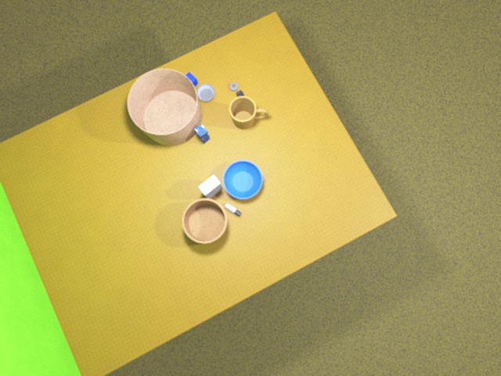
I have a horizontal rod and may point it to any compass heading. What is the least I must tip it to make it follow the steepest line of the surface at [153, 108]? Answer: 0°.
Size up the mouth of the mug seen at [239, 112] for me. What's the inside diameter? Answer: 3 in.
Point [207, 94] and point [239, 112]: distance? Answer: 5 in.
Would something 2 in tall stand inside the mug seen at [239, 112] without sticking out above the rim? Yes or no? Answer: Yes.
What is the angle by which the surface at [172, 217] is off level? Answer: 0°.
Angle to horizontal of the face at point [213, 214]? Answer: 0°.
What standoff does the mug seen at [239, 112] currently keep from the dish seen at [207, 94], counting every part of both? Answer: 3 in.
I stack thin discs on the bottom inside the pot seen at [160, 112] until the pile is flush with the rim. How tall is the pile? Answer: 5 in.
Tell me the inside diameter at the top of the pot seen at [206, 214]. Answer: 4 in.
